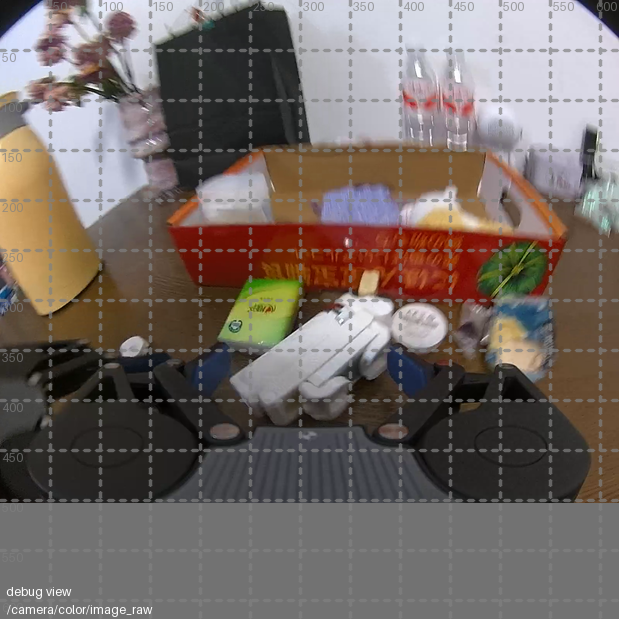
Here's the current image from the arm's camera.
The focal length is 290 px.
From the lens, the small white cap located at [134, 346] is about 0.205 m away.
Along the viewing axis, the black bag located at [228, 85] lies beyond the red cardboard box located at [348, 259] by 0.170 m.
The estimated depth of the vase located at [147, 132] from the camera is 0.459 m.
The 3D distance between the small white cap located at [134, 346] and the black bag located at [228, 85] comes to 0.408 m.
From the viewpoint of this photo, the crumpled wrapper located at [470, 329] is 0.179 m away.
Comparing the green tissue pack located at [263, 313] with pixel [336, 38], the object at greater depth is pixel [336, 38].
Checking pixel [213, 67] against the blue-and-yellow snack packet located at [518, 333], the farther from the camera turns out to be pixel [213, 67].
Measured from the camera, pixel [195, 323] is 0.235 m away.
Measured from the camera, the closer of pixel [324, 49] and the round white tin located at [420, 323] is the round white tin located at [420, 323].
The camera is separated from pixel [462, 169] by 0.332 m.
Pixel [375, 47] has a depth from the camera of 0.367 m.
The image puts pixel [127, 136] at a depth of 0.465 m.
